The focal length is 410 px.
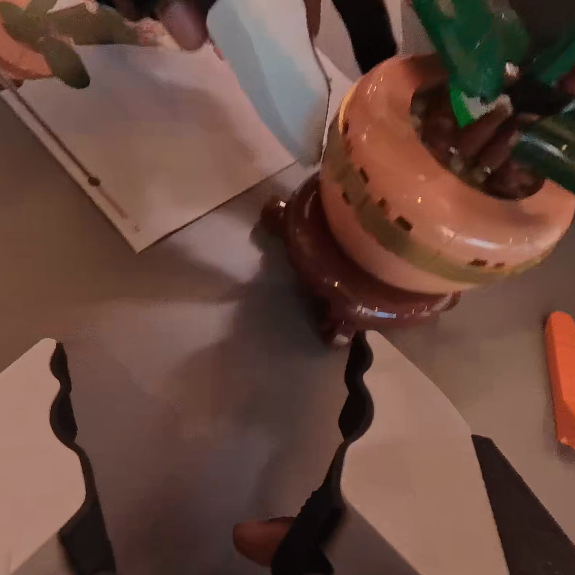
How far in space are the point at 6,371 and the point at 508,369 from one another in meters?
0.21

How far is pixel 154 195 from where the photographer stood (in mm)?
181

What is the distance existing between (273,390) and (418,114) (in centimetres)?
10.1

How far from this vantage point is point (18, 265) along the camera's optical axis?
14.1 cm

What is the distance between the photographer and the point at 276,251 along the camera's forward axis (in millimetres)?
192

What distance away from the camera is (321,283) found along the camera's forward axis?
6.22 inches

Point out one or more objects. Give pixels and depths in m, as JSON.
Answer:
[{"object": "open instruction booklet", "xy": [150, 133], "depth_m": 0.198}]

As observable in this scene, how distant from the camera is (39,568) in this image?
5.0 cm

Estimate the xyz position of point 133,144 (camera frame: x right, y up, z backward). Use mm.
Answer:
(-71, 62, -190)

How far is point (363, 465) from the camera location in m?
0.08

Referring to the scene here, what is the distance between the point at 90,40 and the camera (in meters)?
0.21

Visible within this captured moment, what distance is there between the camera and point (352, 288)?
156 millimetres

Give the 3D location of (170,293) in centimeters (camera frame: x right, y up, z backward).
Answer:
(-4.7, -0.4, -16.0)
